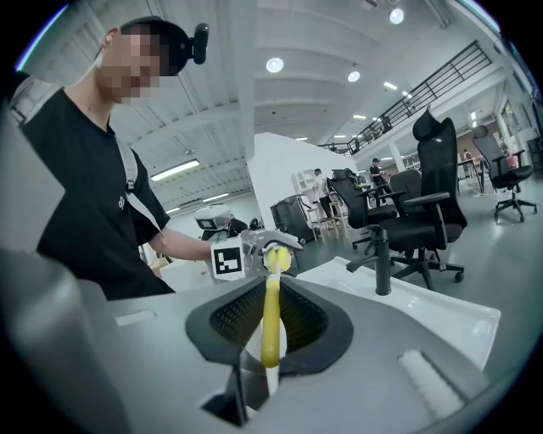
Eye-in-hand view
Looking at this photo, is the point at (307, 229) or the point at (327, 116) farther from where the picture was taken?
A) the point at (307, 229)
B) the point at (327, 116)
B) the point at (327, 116)
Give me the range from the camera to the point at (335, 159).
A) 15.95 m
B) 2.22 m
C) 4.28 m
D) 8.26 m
C) 4.28 m
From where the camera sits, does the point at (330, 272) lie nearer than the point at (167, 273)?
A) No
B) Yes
B) Yes
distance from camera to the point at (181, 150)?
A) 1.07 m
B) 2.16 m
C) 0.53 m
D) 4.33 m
B) 2.16 m
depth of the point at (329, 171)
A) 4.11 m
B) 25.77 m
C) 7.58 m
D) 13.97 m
A) 4.11 m
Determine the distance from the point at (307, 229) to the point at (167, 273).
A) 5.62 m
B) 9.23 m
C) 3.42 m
C) 3.42 m
